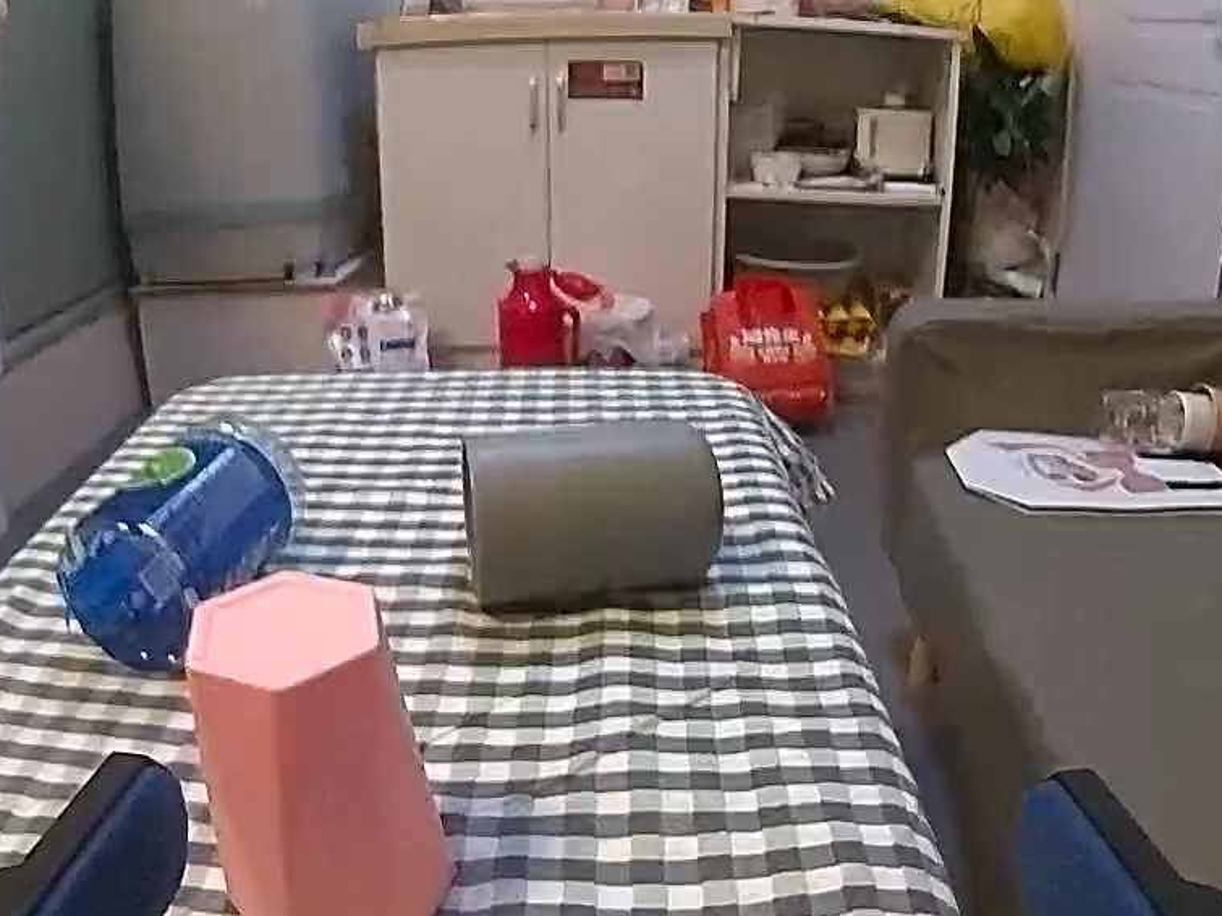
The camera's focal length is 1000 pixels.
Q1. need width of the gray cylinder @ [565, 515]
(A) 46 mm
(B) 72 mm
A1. B

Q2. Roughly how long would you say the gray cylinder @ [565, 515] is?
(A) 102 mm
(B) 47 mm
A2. A

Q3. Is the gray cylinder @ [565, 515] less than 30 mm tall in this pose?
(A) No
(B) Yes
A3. A

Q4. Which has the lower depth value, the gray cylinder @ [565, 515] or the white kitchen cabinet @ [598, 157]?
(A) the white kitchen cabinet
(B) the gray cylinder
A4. B

